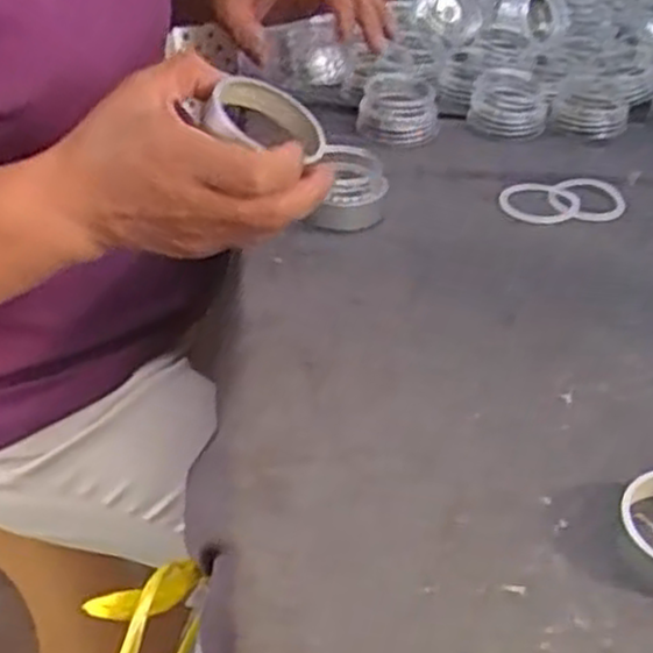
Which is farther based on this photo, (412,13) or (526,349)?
(412,13)

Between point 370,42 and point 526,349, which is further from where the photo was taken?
point 370,42

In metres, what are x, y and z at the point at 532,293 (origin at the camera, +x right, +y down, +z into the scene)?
(0.124, -0.019, 0.551)

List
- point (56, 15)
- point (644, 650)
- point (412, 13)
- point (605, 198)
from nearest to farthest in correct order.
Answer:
point (644, 650) → point (56, 15) → point (605, 198) → point (412, 13)

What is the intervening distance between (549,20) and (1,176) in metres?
0.513

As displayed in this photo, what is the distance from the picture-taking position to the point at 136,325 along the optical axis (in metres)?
0.635

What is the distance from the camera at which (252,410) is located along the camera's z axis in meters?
0.463

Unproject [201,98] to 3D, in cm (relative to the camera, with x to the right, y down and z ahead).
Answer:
(-6.4, -11.8, 49.1)

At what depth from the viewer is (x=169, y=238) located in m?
0.478

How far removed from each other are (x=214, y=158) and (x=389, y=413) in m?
0.150

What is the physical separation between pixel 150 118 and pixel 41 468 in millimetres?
295

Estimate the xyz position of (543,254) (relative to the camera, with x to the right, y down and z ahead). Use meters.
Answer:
(0.138, -0.046, 0.583)

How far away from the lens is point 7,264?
0.490 meters

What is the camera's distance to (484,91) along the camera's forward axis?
0.733 m

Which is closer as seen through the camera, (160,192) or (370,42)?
(160,192)

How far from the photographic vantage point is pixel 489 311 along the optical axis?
543 mm

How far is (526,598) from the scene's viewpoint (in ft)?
1.191

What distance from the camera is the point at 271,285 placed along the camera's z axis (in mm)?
553

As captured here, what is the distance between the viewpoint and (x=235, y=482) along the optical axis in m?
0.426

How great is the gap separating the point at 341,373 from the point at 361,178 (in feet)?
0.541

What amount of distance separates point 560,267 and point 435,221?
9.4 centimetres

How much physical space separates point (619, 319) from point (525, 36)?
0.348m

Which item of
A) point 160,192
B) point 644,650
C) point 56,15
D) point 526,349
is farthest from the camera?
point 56,15
